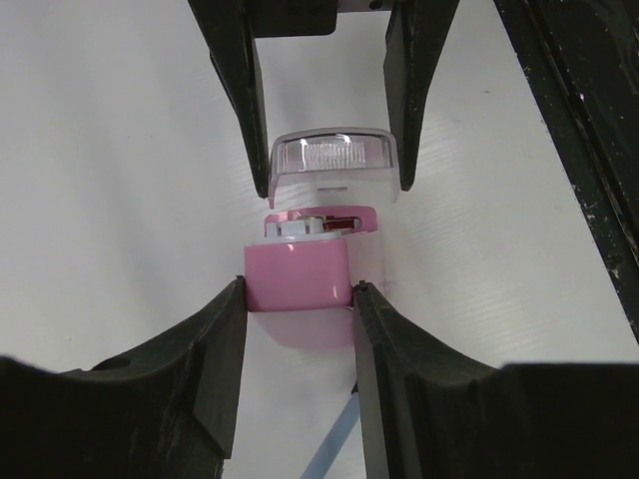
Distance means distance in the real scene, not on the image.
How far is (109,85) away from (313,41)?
0.199 meters

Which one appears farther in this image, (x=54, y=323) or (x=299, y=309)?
(x=54, y=323)

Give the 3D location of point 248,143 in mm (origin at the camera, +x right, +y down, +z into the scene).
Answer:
(-30, -41, 157)

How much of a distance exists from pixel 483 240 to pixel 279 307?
24.3cm

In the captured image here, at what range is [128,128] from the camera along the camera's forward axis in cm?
36.4

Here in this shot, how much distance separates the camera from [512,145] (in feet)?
1.094

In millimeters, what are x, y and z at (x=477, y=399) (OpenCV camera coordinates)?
(18, 18, 44)

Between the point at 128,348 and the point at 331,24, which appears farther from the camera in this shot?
the point at 128,348

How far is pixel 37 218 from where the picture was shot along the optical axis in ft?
1.187

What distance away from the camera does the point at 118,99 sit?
0.368m

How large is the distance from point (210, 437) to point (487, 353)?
11.06 inches

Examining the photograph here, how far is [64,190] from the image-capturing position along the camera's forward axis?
36.3 centimetres

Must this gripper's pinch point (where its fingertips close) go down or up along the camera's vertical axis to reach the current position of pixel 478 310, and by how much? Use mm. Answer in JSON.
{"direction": "down", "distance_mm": 36}

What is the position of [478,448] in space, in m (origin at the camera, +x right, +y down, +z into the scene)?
(0.019, 0.024, 0.046)

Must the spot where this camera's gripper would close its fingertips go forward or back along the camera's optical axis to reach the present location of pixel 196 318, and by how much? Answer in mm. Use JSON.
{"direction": "back", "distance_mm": 44}

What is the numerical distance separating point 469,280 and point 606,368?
0.308 metres

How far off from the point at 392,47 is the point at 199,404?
15.6 cm

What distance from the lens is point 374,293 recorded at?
128 mm

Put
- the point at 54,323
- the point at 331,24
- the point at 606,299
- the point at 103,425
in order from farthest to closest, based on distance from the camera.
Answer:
the point at 54,323, the point at 606,299, the point at 331,24, the point at 103,425

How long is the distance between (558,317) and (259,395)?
25.6cm

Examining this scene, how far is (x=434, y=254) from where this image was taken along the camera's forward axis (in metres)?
0.330

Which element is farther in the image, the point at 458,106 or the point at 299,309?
the point at 458,106

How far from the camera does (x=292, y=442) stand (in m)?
0.324

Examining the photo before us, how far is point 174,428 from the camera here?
7.1cm

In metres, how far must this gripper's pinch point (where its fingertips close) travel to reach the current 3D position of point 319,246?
0.021

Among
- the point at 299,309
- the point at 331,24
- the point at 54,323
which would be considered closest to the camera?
the point at 299,309

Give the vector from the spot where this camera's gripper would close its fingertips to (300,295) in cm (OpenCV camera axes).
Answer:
(-0.1, -0.1, -1.2)
